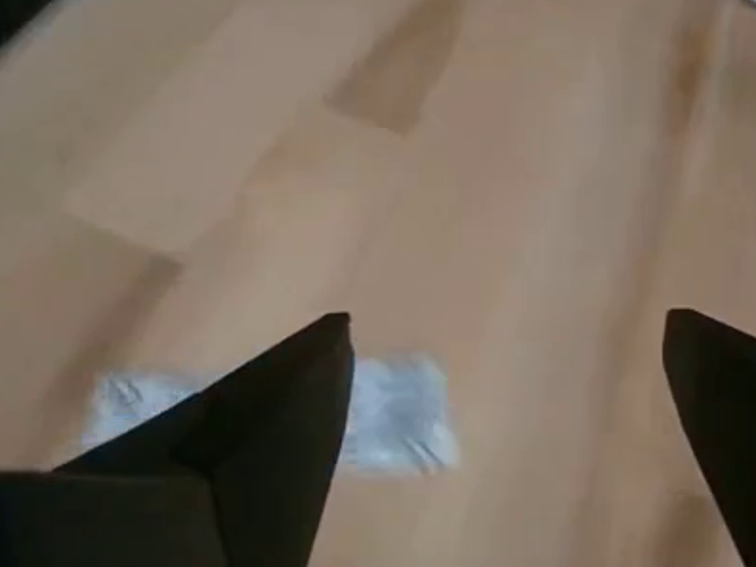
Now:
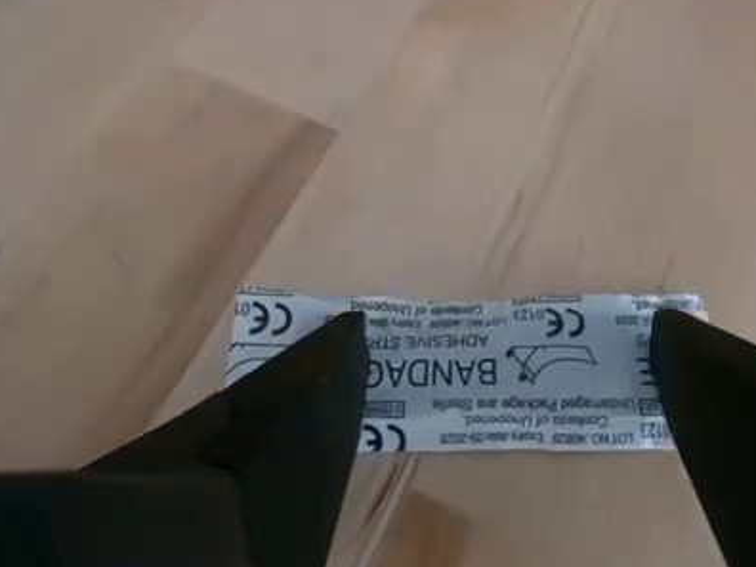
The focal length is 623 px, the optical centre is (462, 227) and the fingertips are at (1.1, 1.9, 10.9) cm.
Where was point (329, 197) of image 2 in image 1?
[173, 316]
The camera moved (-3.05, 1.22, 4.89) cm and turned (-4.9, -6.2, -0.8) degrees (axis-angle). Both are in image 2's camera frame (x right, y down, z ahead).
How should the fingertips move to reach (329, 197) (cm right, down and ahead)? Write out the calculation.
Same point in image 1: (173, 316)
Lens distortion: small
Without the rotation = (173, 316) rotated by (4.9, 6.2, 0.8) degrees = (252, 256)
Shift in x = 252 - 329 = -77 px
Pixels from centre = 252 - 462 = -210 px
Depth = (focal length * move right - pixels from centre * move ahead) / shift = (623 * (-3.05) - (-210) * 4.89) / (-77) = (-1900.15 - (-1026.9)) / (-77) = -873.25 / (-77) = 11.3 cm
Right of the camera = (x - centre x) * depth / focal length = (329 - 462) * 11.3 / 623 = -2.4 cm
Down from the camera = (y - centre y) * depth / focal length = (197 - 227) * 11.3 / 623 = -0.5 cm
Offset = (right, down, depth) - fingertips = (-2.4, -0.5, 11.3) - (1.1, 1.9, 10.9) = (-3.5, -2.4, 0.4) cm
Between the fingers? no
